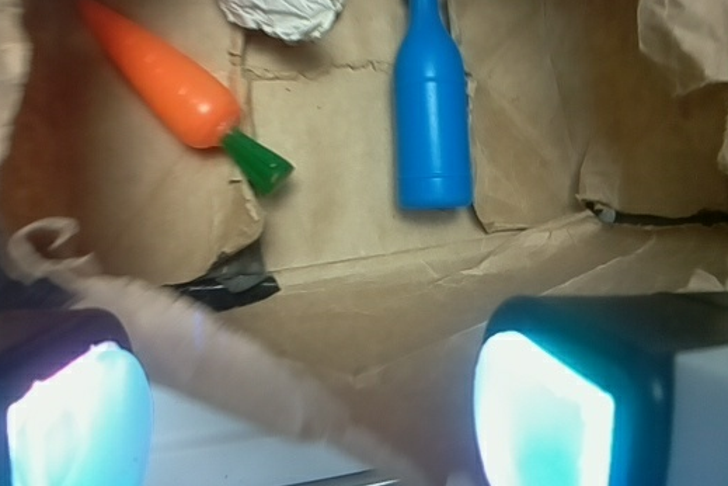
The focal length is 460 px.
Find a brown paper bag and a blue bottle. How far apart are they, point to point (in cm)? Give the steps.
Brown paper bag: pixel (591, 17), depth: about 20.9 cm
Blue bottle: pixel (428, 72), depth: about 19.8 cm
Gap across the image: about 8.7 cm
Depth gap = 20.9 - 19.8 = 1.1 cm
Distance = sqrt(gap across the image^2 + depth gap^2) = sqrt(8.7^2 + 1.1^2) = 8.8 cm
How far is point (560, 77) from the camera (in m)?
0.222
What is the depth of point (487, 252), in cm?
21.5
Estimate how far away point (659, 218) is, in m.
0.170
